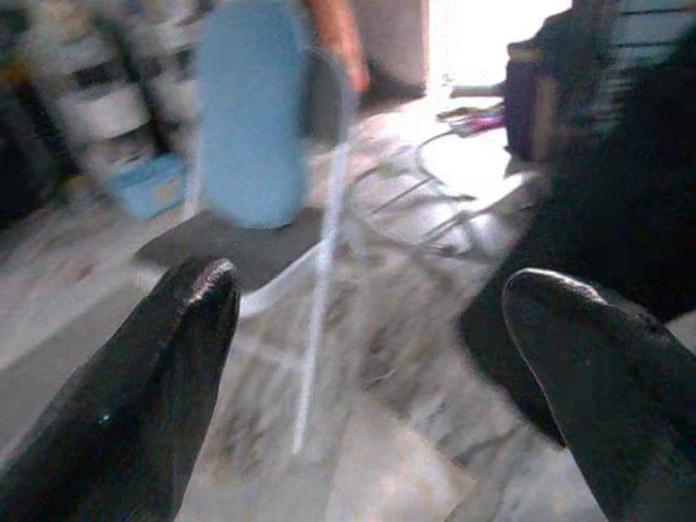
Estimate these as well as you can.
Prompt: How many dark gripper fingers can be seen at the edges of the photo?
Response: Two fingers

Prompt: What is the depth value of the light blue cloth @ [250, 121]?
Response: 86.8 centimetres

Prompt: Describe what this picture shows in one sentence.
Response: A blurry view between two dark gripper fingers shows a pale-framed chair with something light blue over its back, standing on a mottled floor in a cluttered room with bright light coming in at the back.

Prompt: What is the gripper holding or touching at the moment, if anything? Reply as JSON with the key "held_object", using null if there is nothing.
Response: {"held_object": null}

